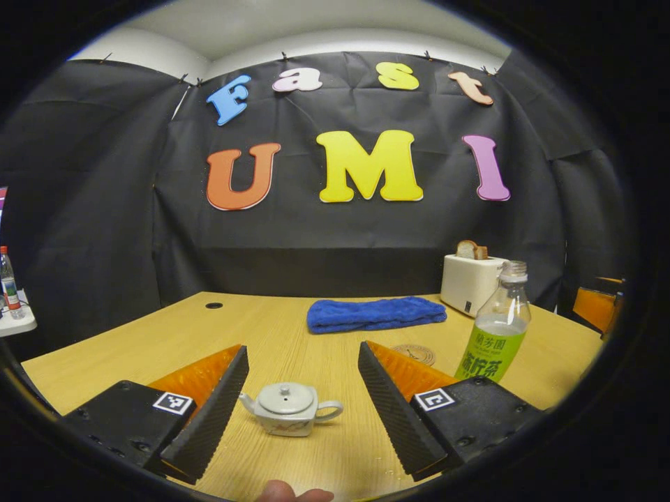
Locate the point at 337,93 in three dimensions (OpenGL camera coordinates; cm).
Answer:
(4.1, 68.7, -65.8)

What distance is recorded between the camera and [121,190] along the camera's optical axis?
0.521m

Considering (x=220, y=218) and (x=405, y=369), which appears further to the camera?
(x=220, y=218)

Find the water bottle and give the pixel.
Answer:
(500, 328)

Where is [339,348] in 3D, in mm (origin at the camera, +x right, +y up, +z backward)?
(13, -195, -363)

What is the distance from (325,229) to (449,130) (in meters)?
0.627

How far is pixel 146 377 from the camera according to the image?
0.180 meters

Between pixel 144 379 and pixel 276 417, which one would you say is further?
pixel 144 379

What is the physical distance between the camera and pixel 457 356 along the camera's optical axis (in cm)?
29.6

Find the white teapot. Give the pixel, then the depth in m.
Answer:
(290, 409), 0.133 m

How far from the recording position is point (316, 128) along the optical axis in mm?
668

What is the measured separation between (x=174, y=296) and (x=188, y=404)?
905mm

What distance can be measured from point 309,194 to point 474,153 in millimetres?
619

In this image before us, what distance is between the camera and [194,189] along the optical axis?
695 mm

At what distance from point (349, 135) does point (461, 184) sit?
0.415 metres

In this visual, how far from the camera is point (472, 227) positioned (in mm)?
633

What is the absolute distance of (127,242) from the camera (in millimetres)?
564

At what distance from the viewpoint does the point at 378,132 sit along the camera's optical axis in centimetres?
65.0

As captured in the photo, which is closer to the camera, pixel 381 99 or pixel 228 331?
pixel 228 331

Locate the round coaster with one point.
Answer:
[414,354]
